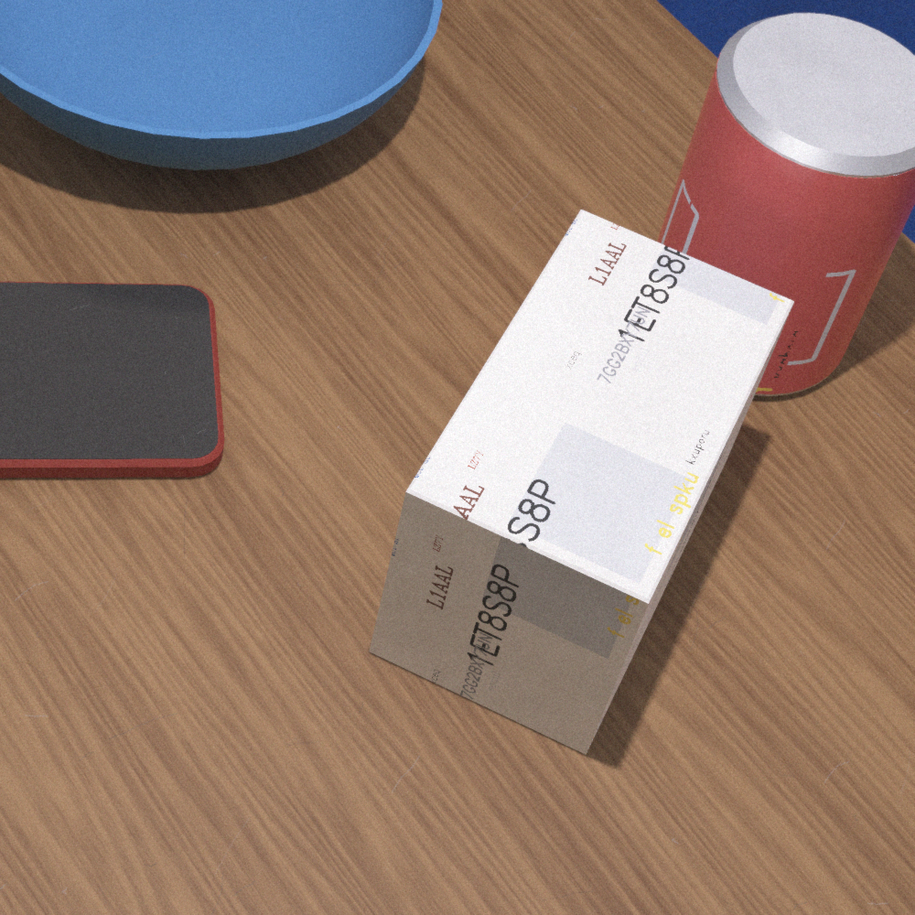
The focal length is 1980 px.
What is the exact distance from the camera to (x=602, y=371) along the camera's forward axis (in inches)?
22.05

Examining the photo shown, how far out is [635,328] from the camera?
1.879ft

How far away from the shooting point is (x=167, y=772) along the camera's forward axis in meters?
0.548

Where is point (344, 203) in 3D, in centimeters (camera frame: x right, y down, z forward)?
(-4.0, -9.0, 69.9)

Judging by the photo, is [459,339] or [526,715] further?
[459,339]

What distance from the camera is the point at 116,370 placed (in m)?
0.624

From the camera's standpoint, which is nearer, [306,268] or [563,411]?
[563,411]

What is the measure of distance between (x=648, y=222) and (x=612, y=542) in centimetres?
22.5

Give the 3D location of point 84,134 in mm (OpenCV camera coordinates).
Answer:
(-122, -105, 646)

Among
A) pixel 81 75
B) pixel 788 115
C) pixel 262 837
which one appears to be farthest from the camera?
pixel 81 75

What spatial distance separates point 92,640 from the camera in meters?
0.570

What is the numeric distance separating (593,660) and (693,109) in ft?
0.975

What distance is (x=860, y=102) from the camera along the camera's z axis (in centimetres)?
60.5

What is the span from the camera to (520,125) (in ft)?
2.428

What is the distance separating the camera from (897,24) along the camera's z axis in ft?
7.572

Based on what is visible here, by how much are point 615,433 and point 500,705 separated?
3.48 inches

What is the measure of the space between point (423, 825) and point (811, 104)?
0.245 meters

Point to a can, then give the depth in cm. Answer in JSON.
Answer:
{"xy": [801, 177], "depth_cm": 59.3}
